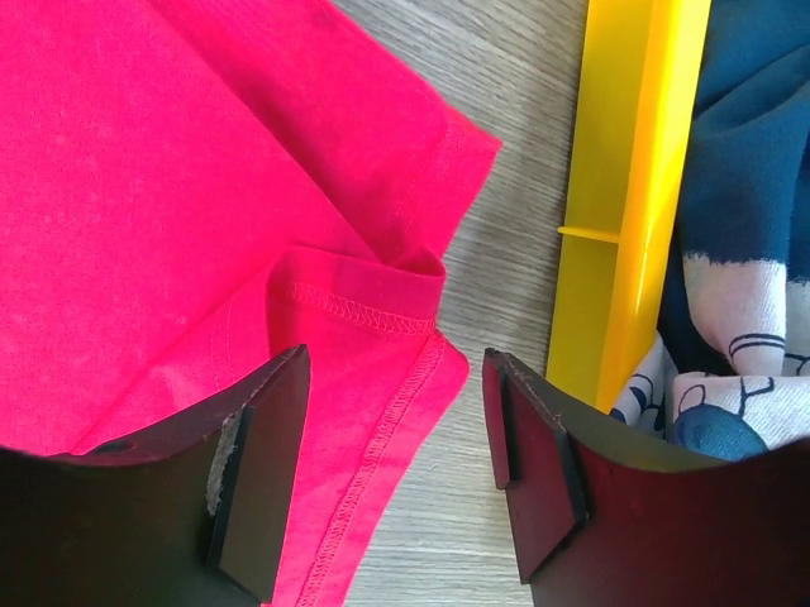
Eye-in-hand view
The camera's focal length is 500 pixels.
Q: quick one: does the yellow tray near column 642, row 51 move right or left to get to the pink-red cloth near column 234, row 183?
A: left
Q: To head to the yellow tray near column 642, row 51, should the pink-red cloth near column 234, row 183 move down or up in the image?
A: up
